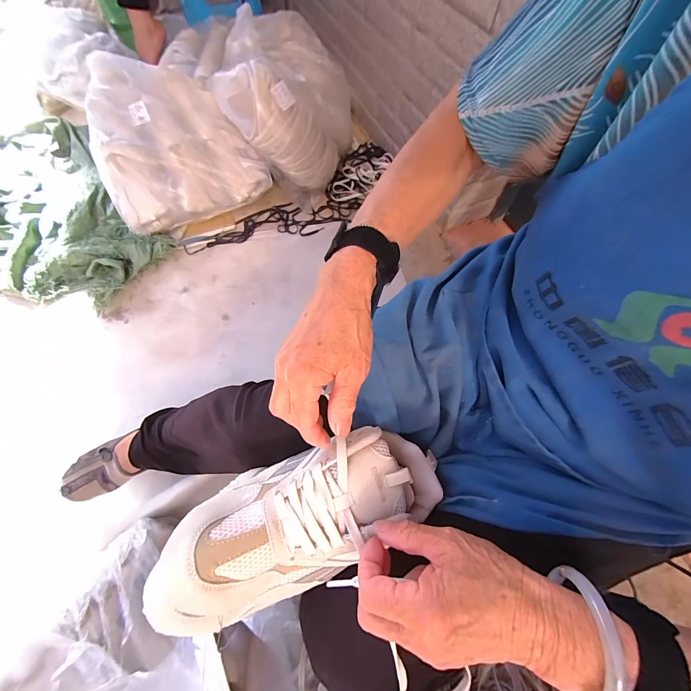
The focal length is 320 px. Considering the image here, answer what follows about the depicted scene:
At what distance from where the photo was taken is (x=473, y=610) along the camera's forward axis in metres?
0.189

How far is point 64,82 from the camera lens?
1.085 m

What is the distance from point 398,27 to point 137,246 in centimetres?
84.4

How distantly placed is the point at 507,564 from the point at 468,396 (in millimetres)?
157

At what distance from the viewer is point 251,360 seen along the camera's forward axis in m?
0.757

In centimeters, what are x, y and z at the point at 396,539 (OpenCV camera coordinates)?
(3.7, 14.0, 23.2)

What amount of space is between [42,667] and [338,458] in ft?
1.453

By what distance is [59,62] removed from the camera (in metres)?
1.026

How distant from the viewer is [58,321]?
82.0cm

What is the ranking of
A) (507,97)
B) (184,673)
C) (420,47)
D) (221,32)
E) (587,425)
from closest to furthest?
(507,97), (587,425), (184,673), (420,47), (221,32)

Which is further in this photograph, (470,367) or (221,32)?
(221,32)

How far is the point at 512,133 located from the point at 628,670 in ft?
1.149

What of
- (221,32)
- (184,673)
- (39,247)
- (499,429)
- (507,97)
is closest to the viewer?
(507,97)

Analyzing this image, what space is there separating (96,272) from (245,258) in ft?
1.228

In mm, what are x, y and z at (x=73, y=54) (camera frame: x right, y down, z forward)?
(-879, -939, 1035)

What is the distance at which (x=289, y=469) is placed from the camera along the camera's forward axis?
29.2cm

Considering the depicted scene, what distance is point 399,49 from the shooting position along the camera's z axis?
80.4cm

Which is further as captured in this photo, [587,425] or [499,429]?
[499,429]

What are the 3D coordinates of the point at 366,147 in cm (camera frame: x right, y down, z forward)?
(6.9, -64.5, 104.1)

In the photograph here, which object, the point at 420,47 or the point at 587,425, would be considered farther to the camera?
the point at 420,47

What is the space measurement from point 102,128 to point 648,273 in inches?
43.66

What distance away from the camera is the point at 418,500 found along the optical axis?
1.050ft

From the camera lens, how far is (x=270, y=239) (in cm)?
92.7
